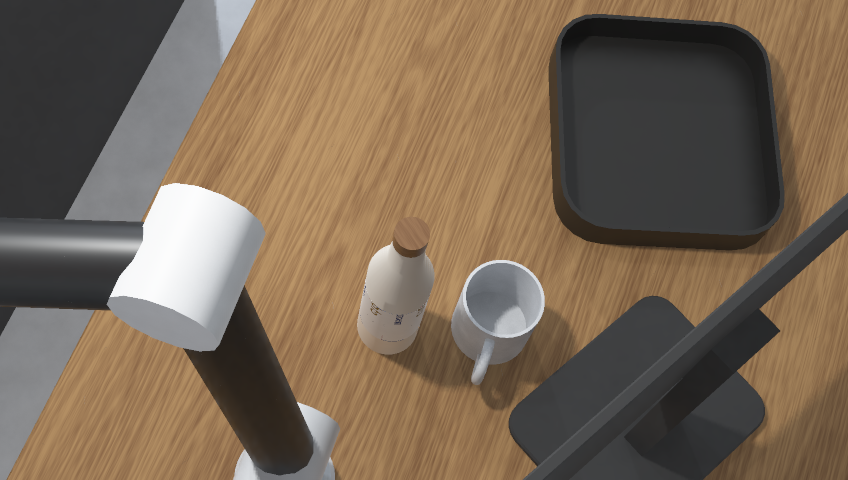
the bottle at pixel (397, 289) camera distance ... 1.1 m
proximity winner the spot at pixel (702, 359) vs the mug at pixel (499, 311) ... the spot at pixel (702, 359)
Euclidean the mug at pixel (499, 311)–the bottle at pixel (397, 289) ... 0.2 m
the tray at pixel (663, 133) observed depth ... 1.4 m
